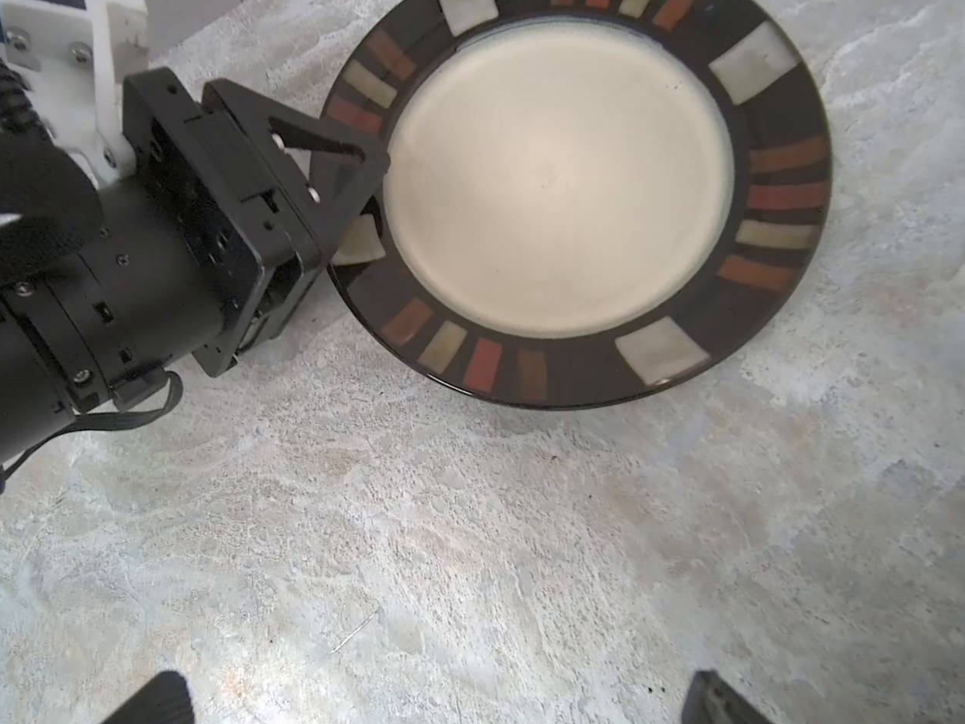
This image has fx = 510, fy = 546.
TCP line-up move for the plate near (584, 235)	2.9 in to the right; 1.9 in up
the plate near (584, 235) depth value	8.9 in
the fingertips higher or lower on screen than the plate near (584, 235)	lower
